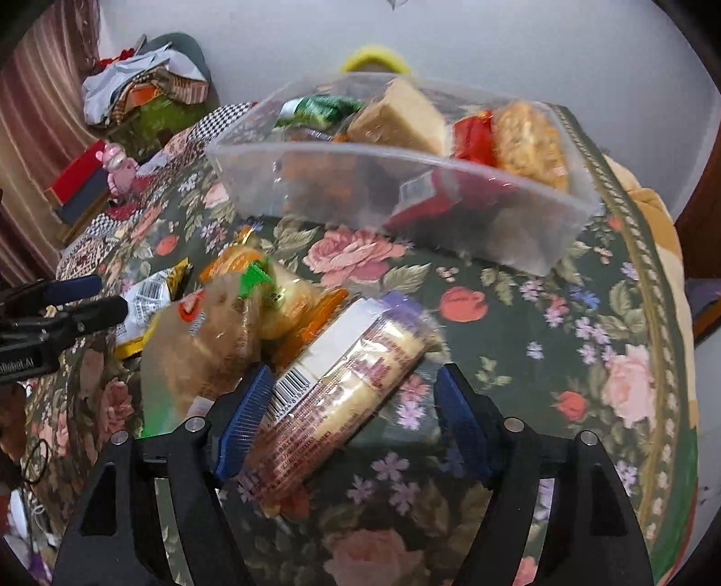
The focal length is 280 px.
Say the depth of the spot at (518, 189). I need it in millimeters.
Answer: roughly 118 mm
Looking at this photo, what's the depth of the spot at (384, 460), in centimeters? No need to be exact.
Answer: roughly 11 cm
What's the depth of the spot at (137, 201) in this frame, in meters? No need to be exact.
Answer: roughly 0.61 m
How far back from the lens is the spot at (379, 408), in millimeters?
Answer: roughly 123 mm
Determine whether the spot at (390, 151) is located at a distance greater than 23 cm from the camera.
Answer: nope
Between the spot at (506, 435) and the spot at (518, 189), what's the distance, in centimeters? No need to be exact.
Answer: roughly 11 cm
